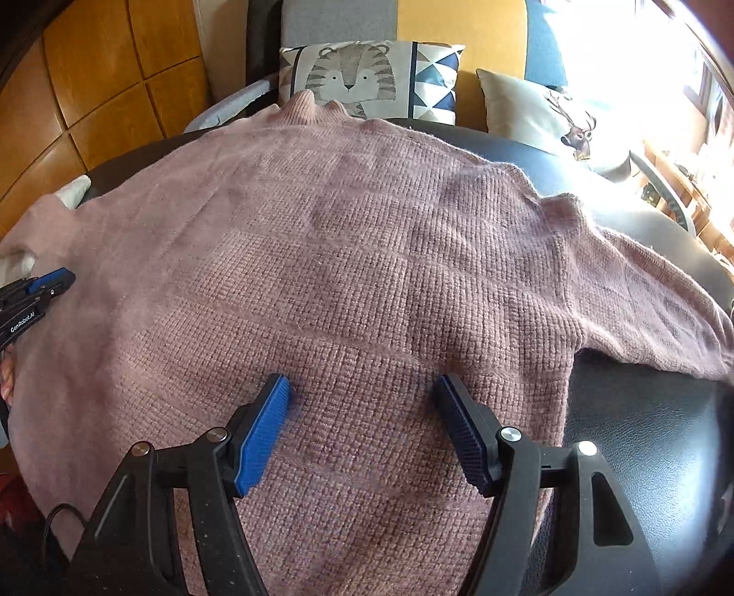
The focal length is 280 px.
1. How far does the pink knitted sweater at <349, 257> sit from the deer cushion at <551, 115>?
0.708 meters
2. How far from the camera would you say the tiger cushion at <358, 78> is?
0.552 meters
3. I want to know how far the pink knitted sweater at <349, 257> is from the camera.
0.166 meters
